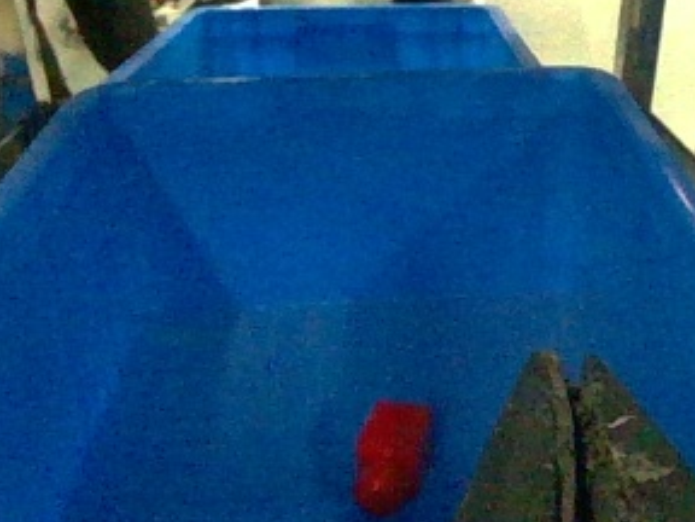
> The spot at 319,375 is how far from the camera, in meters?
0.615
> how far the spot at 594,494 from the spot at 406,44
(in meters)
1.017
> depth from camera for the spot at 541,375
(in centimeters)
9.1
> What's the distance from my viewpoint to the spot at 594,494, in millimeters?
83
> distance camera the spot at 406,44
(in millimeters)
1066
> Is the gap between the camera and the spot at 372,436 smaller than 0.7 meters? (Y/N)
Y
